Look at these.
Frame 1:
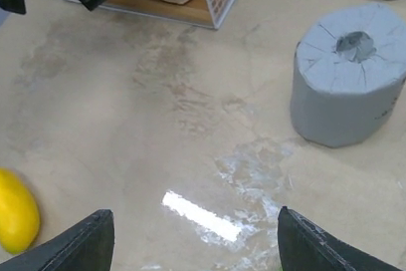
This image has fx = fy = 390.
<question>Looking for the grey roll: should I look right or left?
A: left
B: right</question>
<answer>B</answer>
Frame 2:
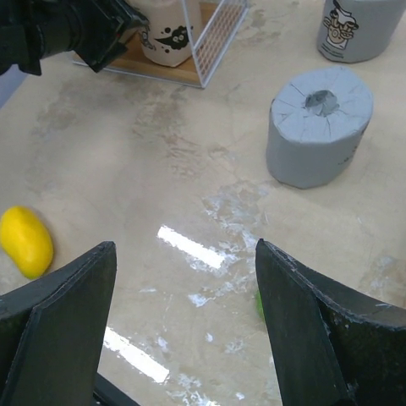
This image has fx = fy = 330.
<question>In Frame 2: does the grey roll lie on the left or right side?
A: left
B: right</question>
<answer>B</answer>
